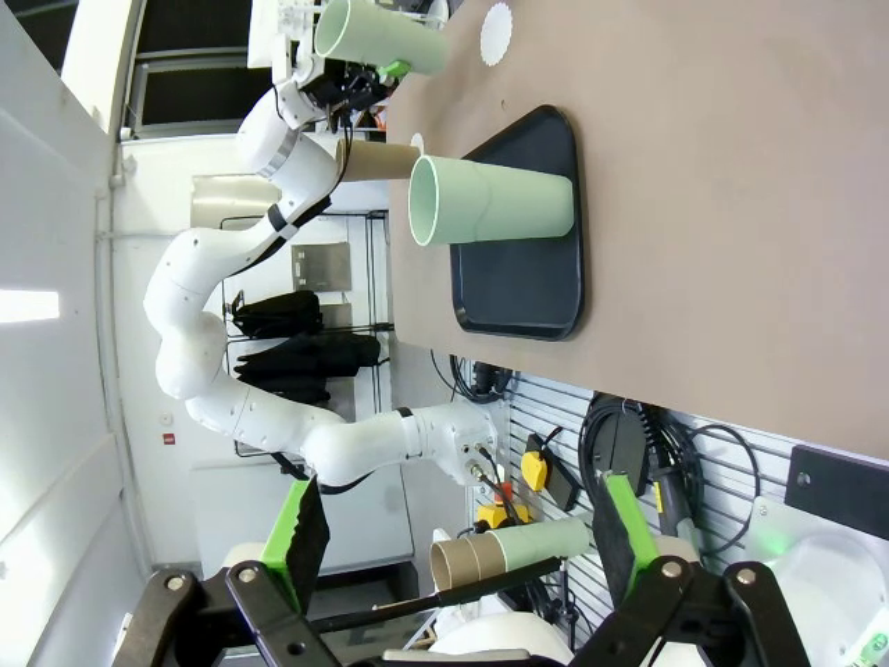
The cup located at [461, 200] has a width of 7.3 cm.
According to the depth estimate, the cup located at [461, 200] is 43.9 cm from the camera.
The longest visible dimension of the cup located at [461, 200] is 17.0 cm.
